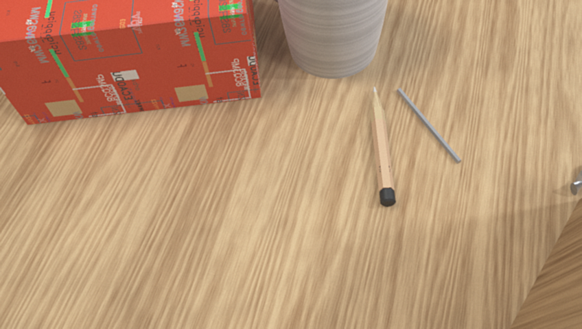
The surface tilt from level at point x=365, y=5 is 88 deg.
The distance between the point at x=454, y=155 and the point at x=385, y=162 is 4 cm.
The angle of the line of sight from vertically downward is 33 deg.
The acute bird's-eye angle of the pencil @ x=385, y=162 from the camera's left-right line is 89 deg.
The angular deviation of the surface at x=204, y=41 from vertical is 0 deg.
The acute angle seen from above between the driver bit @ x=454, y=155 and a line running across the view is 63 deg.
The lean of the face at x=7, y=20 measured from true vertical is 90 deg.
